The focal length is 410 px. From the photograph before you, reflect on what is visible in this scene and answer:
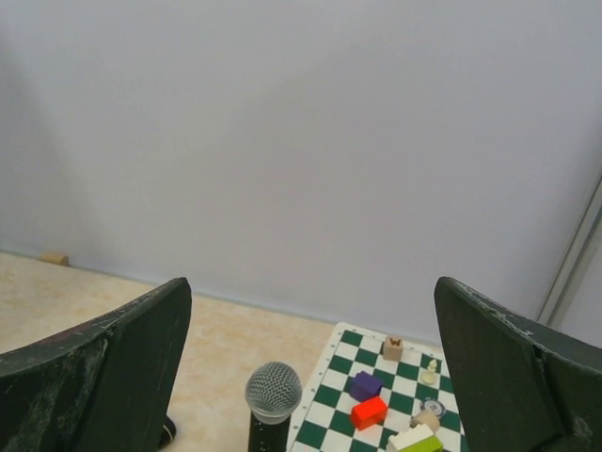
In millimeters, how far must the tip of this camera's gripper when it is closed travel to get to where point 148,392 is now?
63

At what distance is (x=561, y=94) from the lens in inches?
22.64

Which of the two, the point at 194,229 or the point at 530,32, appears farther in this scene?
the point at 194,229

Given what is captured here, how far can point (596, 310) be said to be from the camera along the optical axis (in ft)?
1.887

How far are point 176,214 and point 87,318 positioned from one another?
24.3 cm

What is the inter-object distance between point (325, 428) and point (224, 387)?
0.550ft

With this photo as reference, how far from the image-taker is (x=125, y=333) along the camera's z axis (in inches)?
3.91

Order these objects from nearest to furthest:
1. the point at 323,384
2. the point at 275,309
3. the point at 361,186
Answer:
1. the point at 323,384
2. the point at 361,186
3. the point at 275,309

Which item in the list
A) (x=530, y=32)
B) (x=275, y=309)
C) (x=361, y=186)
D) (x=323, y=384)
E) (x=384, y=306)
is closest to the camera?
(x=530, y=32)

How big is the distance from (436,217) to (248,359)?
0.401 meters

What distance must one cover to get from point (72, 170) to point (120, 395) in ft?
2.761

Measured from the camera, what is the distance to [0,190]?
880mm

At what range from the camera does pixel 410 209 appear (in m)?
0.697

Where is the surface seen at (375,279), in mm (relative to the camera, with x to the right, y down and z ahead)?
(143, 101, 765)

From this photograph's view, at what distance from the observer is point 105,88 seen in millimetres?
735

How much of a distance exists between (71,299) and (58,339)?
0.796m

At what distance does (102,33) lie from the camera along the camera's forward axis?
2.284ft

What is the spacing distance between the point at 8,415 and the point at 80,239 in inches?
36.41

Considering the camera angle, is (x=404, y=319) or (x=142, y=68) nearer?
(x=142, y=68)

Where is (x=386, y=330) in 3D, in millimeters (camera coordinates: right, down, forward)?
(171, 209, 801)

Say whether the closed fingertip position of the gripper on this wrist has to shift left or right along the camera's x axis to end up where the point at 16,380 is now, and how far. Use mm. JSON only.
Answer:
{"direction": "left", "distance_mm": 49}

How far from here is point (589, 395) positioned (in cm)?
6.2

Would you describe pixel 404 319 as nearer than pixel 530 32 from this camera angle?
No

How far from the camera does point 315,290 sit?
31.68 inches

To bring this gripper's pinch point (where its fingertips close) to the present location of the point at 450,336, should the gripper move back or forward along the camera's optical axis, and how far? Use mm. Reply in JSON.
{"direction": "back", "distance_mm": 19}

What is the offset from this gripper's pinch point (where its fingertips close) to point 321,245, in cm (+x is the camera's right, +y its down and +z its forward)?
(3.4, 1.5, 61.4)

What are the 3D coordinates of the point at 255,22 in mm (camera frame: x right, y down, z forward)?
(-70, -315, 633)
